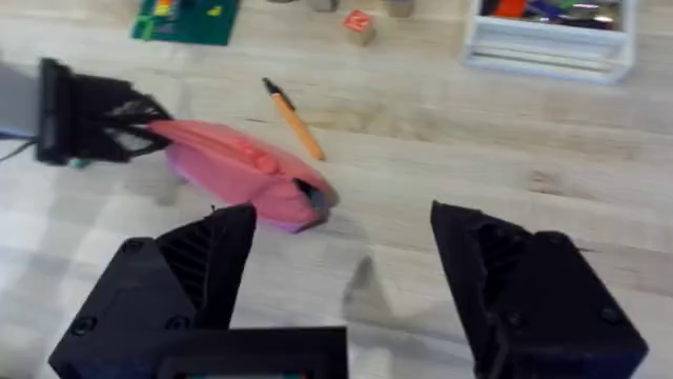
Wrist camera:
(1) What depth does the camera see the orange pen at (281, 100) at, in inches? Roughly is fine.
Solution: 20 in.
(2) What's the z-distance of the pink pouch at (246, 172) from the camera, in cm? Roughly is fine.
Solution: 41 cm.
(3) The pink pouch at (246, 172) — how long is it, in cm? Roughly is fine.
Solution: 22 cm.
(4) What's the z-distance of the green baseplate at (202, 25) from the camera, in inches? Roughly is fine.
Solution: 23 in.
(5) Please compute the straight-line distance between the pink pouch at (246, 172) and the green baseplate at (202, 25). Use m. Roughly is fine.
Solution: 0.30 m.
